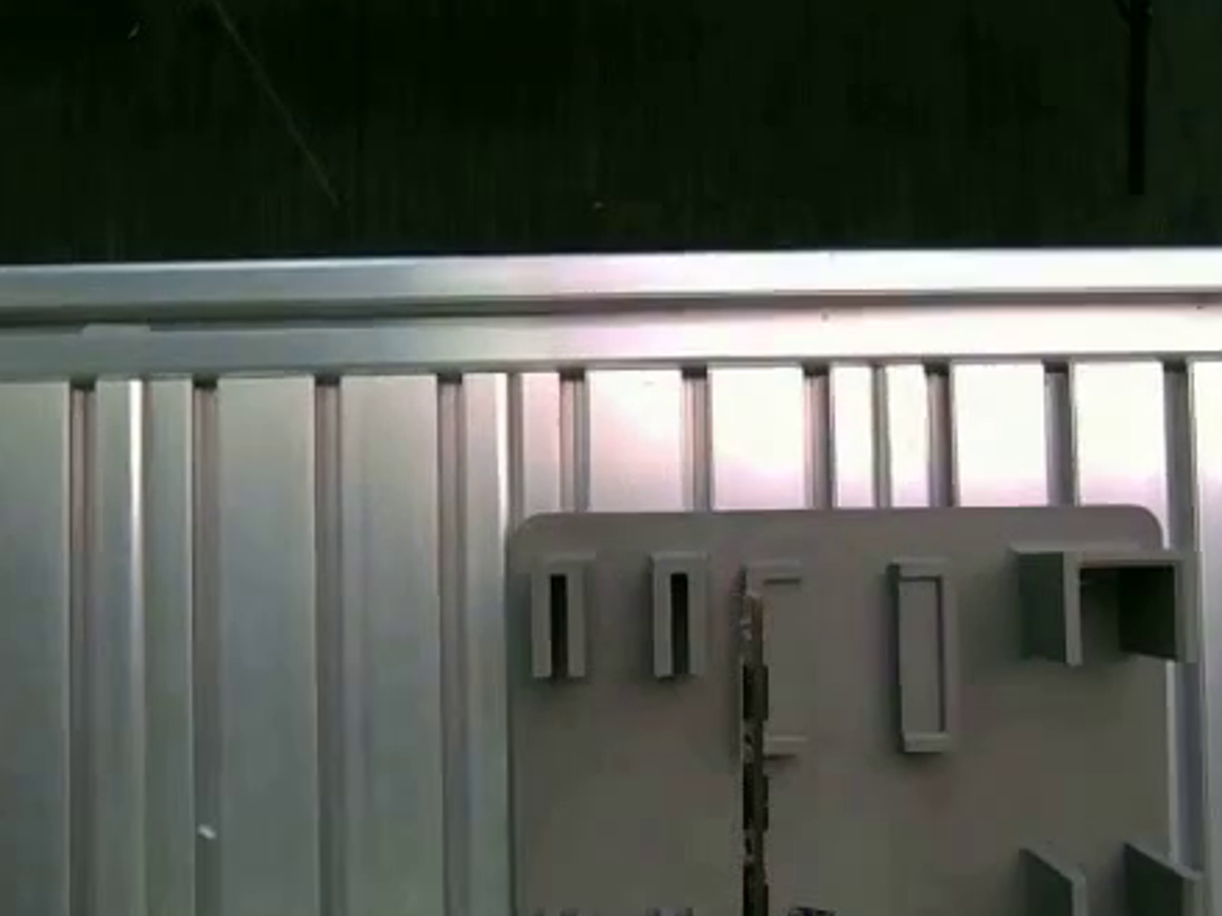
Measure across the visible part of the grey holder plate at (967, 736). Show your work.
Actual size: about 20.7 cm
Edges: (512, 810), (1166, 799)
Apparent size = sqrt((1166 - 512)^2 + (810 - 799)^2) = 654 px
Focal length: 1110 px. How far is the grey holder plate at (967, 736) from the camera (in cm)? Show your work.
Distance from the camera = focal length * actual size / apparent size = 1110 * 20.7 / 654 = 35.1 cm
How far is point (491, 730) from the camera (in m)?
0.350
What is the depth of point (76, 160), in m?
1.120
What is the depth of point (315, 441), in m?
0.354
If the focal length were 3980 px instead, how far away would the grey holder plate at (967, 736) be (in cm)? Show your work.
Distance from the camera = focal length * actual size / apparent size = 3980 * 20.7 / 654 = 126.0 cm
